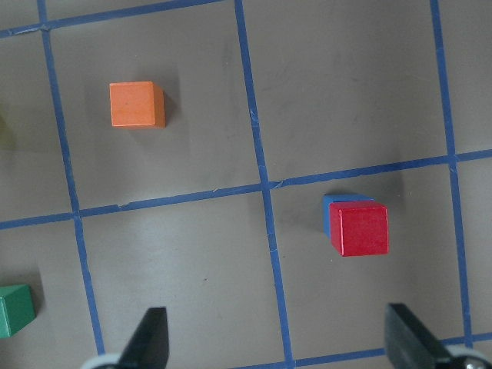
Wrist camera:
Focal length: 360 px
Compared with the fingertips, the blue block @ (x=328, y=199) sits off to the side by 3.3in to the right.
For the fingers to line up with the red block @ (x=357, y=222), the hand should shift 3.8in to the right.
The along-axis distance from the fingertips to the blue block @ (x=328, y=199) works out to 10.6in.
